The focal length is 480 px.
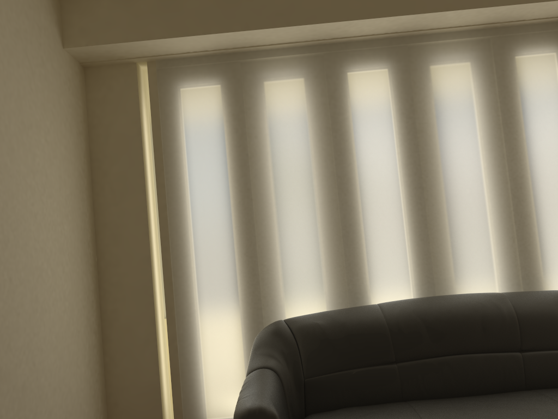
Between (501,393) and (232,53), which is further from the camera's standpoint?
(232,53)

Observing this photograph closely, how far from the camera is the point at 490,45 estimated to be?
10.3 feet

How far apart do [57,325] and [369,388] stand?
1.67 meters

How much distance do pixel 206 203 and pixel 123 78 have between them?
100cm

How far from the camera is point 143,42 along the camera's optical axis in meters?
2.92

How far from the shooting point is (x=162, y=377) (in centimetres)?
312

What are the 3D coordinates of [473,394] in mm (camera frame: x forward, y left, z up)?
(2570, -1033, -984)

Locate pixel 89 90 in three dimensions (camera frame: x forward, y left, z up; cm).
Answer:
(319, 125, 79)

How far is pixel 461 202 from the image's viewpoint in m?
3.08

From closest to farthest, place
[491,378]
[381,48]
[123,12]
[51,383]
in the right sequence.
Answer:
[51,383], [491,378], [123,12], [381,48]

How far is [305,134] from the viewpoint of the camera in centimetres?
313

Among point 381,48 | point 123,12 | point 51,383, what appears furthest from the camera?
point 381,48

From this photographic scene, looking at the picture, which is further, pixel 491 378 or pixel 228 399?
pixel 228 399

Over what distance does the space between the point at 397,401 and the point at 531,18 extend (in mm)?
2507

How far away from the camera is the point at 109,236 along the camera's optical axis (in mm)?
3122

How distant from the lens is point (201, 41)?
2.98m

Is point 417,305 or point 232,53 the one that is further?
point 232,53

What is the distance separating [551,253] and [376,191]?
117 cm

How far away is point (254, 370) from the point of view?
101 inches

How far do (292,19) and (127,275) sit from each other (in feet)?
6.21

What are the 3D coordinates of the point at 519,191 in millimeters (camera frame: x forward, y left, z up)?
(3084, -1532, 116)

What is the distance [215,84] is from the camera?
3.16m

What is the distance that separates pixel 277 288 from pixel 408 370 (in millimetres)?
921
